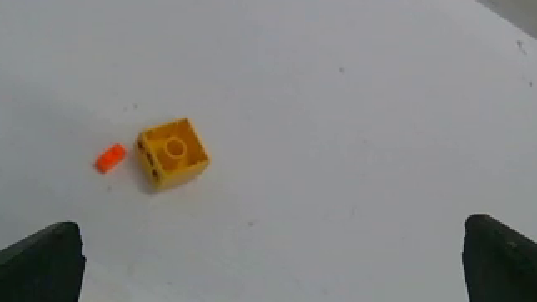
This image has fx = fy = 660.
Does the yellow-orange brick at (172, 152) have a width larger than 7.4 centimetres? no
Using the wrist camera's axes, express the position of the yellow-orange brick at (172, 152) relative to the tiny red-orange chip at (109, 159) as left/right, up/down and forward/back distances. Report lengths in centimetres. right by 3.3 centimetres, up by 0.4 centimetres, forward by 1.5 centimetres
